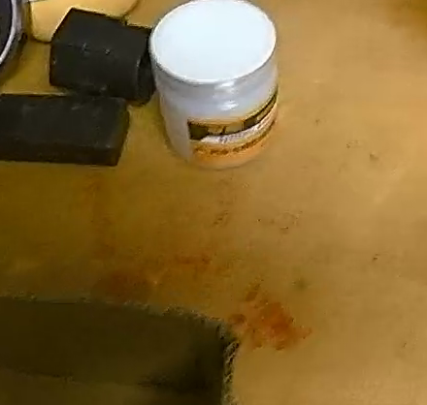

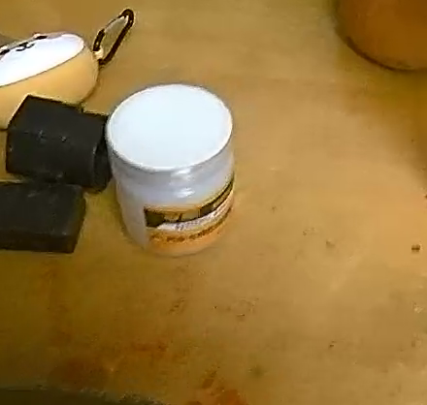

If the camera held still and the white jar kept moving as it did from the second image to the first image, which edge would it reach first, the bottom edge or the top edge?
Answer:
the top edge
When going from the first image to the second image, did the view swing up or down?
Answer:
up
